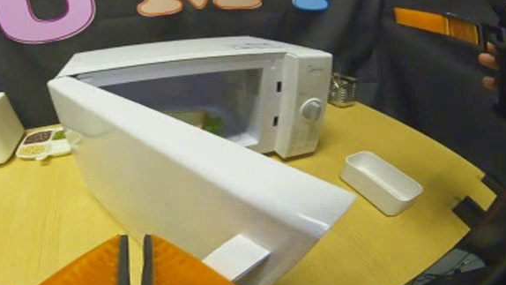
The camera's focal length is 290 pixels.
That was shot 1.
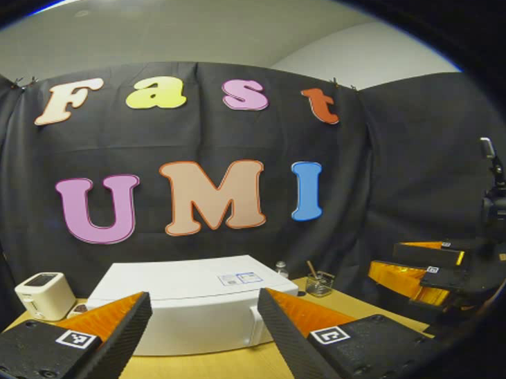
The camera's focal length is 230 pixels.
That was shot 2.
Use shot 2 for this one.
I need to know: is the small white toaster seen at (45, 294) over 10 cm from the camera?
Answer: yes
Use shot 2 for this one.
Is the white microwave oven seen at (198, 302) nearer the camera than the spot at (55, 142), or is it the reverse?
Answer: the white microwave oven seen at (198, 302)
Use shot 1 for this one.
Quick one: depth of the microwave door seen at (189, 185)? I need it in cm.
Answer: 15.5 cm
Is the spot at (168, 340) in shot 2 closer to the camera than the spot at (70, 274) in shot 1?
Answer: no
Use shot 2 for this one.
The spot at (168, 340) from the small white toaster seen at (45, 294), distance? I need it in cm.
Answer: 33.4 cm
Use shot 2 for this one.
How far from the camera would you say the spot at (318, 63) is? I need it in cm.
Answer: 94.3 cm
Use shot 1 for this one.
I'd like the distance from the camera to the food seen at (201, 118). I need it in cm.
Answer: 49.4 cm
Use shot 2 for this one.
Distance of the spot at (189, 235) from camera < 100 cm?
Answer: yes
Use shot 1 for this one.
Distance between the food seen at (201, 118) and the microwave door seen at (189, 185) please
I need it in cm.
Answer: 35.1 cm
